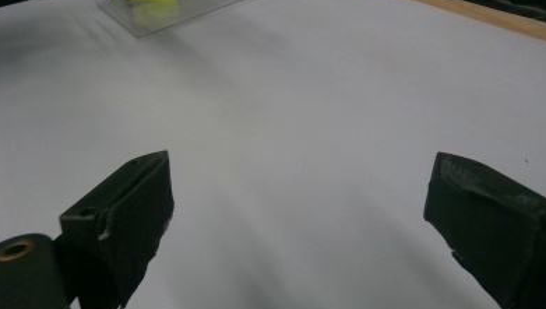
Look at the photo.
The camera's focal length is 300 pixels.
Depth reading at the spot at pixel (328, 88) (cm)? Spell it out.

Twenty-eight centimetres.

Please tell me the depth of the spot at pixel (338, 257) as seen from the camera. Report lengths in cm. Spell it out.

Seventeen centimetres.

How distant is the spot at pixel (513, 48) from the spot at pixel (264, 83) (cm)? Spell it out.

Twenty-five centimetres.

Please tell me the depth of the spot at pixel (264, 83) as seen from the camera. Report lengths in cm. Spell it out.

Twenty-nine centimetres.

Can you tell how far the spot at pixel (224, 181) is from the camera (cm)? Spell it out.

Twenty-one centimetres.

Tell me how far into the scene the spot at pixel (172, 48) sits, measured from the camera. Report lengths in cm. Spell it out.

Thirty-four centimetres.

